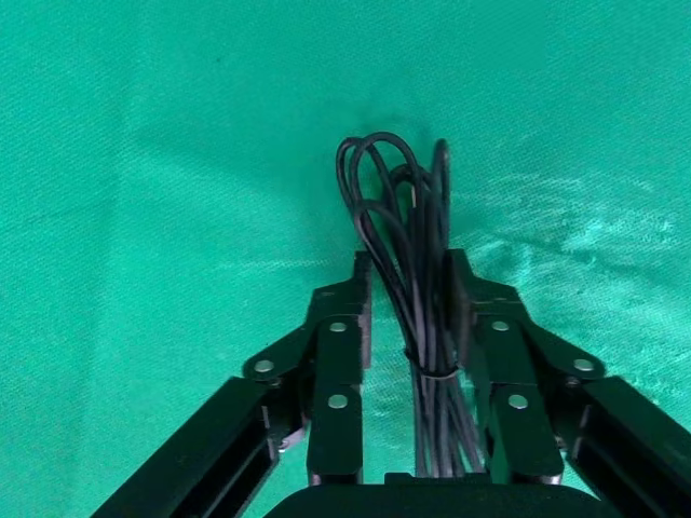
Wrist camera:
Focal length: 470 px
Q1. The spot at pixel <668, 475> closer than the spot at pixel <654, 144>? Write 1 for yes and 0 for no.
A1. 1

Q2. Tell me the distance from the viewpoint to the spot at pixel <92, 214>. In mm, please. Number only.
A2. 177

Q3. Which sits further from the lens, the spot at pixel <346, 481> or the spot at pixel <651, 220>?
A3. spot at pixel <651, 220>

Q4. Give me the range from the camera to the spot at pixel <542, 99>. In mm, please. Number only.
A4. 160

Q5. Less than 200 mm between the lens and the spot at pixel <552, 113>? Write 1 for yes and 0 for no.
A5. 1

